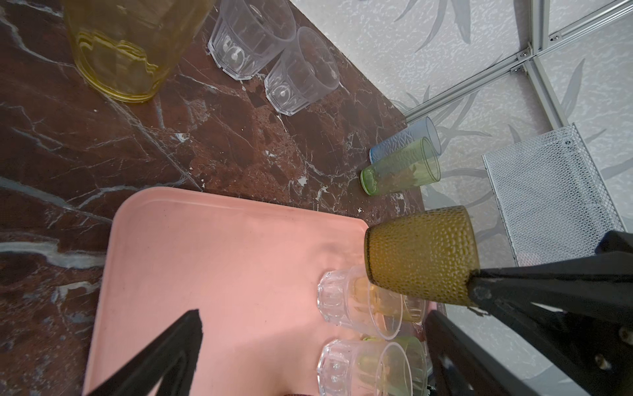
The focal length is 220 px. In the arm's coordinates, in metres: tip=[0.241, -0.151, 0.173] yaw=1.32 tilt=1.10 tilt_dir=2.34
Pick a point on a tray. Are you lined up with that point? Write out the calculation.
Tray: pixel (234, 257)
Where the gripper would land if lowered vertically: (181, 312)
Offset right in the image ~ 0.042 m
Offset up in the image ~ 0.048 m
Image right, in the arm's axes = (cos(yaw), sin(yaw)) = (cos(1.32), sin(1.32)) = (0.248, 0.969)
Image up, in the arm's axes = (-sin(yaw), cos(yaw)) = (-0.969, 0.248)
Move = offset right * image right + offset up * image up = 0.042 * (0.248, 0.969) + 0.048 * (-0.969, 0.248) = (-0.036, 0.053) m
Goal = tip + move = (0.241, -0.151) + (-0.036, 0.053) = (0.205, -0.098) m
Length of the move = sqrt((-0.036)**2 + 0.053**2) = 0.064 m
Lined up (within 0.02 m)? 0.064 >= 0.02, so no
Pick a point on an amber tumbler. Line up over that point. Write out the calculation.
Amber tumbler: pixel (420, 249)
Where the gripper would land if lowered vertically: (181, 312)
Offset right in the image ~ 0.102 m
Offset up in the image ~ 0.041 m
Image right, in the arm's axes = (cos(yaw), sin(yaw)) = (cos(1.32), sin(1.32)) = (0.248, 0.969)
Image up, in the arm's axes = (-sin(yaw), cos(yaw)) = (-0.969, 0.248)
Move = offset right * image right + offset up * image up = 0.102 * (0.248, 0.969) + 0.041 * (-0.969, 0.248) = (-0.014, 0.109) m
Goal = tip + move = (0.241, -0.151) + (-0.014, 0.109) = (0.227, -0.042) m
Length of the move = sqrt((-0.014)**2 + 0.109**2) = 0.110 m
Lined up to begin with (within 0.02 m)? 0.110 >= 0.02, so no
